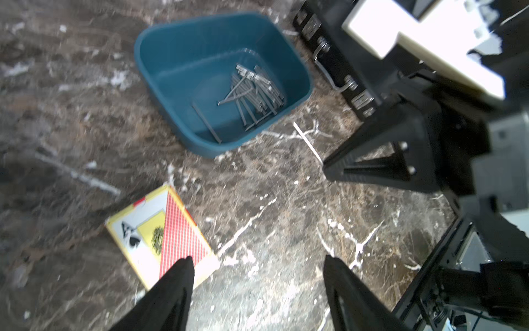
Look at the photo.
The approach-axis offset between the TCP and the playing-card box located at (160,232) is 8.1 centimetres.
Measured left/right from the fingertips, the playing-card box located at (160,232) sits 10.5 centimetres to the left.
